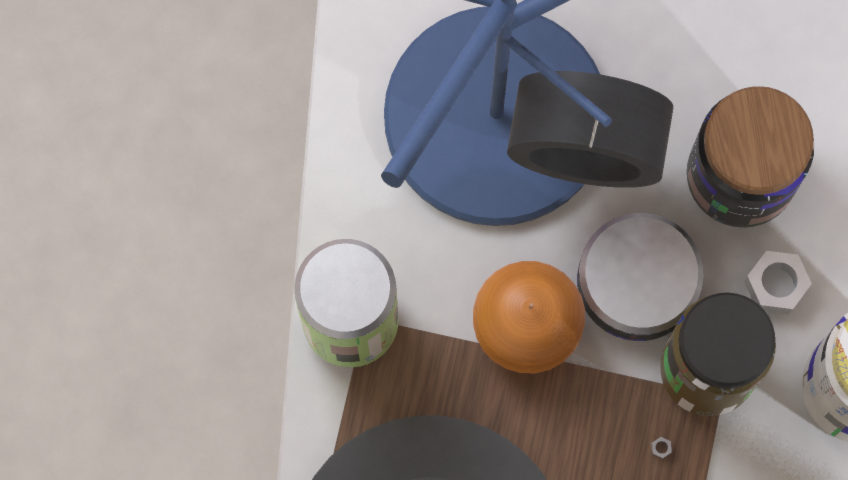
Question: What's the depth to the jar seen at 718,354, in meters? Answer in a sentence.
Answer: From the lens, the jar seen at 718,354 is about 1.65 m away.

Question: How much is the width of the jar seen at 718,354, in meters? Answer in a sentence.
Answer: From the image, the width of the jar seen at 718,354 is estimated at 0.07 m.

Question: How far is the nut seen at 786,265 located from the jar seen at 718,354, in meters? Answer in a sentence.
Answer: The 3D distance between the nut seen at 786,265 and the jar seen at 718,354 comes to 0.15 m.

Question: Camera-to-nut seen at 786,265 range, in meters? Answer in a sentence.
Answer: From the viewpoint of this photo, the nut seen at 786,265 is 1.77 m away.

